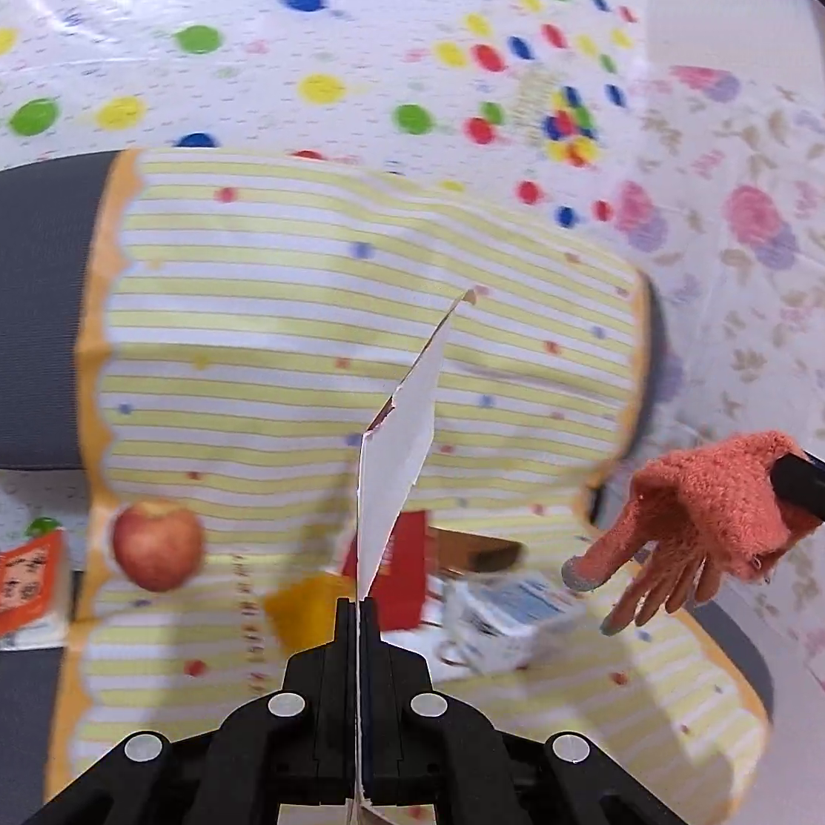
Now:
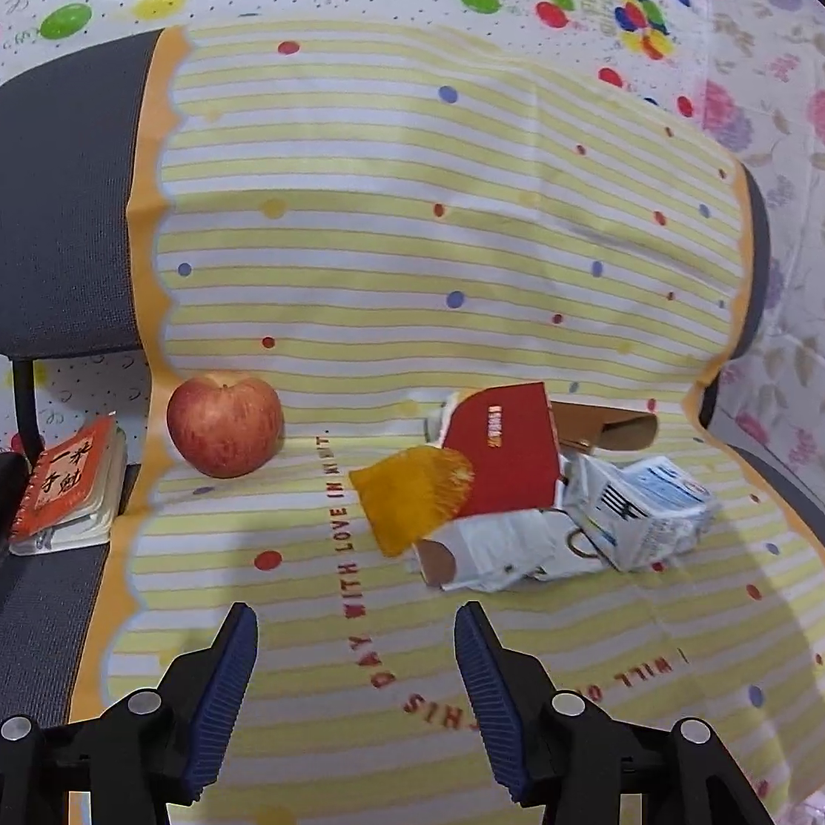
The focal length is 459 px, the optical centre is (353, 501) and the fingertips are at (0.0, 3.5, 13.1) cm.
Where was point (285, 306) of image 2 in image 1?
[208, 446]
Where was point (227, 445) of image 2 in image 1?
[161, 570]
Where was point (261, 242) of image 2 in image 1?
[190, 390]
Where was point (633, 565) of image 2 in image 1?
[496, 671]
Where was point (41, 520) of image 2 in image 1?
[7, 624]
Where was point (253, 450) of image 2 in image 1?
[182, 572]
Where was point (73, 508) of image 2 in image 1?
[35, 616]
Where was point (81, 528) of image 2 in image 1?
[41, 632]
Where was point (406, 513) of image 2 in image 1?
[306, 631]
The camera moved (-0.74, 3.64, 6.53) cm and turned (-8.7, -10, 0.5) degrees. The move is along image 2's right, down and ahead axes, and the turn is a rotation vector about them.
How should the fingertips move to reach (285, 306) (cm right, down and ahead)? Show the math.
Match in image 1: (208, 446)
Lens distortion: too large to triangulate
Estimated depth ~ 29.2 cm
Right of the camera ~ -4.7 cm
Down from the camera ~ -13.3 cm
Offset = (right, down, depth) - fingertips = (-4.7, -13.3, 29.2) - (0.0, 3.5, 13.1) = (-4.7, -16.8, 16.1) cm
Would the fingertips close on that exact spot? no
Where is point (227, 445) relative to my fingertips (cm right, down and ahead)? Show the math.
Match in image 1: (161, 570)
Lens distortion: too large to triangulate
Estimated depth ~ 27.7 cm
Right of the camera ~ -7.8 cm
Down from the camera ~ -3.4 cm
Offset = (right, down, depth) - fingertips = (-7.8, -3.4, 27.7) - (0.0, 3.5, 13.1) = (-7.8, -6.9, 14.6) cm
Would the fingertips close on that exact spot? no
